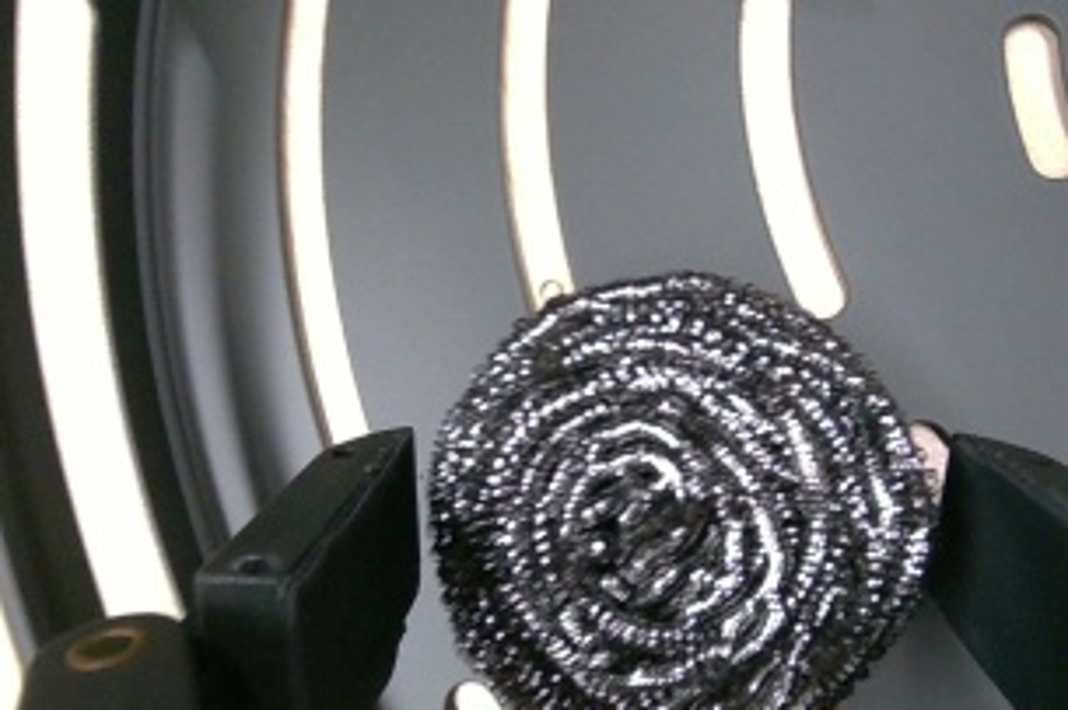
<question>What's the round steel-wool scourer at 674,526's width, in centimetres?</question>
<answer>About 4.7 cm</answer>
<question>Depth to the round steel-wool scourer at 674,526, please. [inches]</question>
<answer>About 2.7 in</answer>
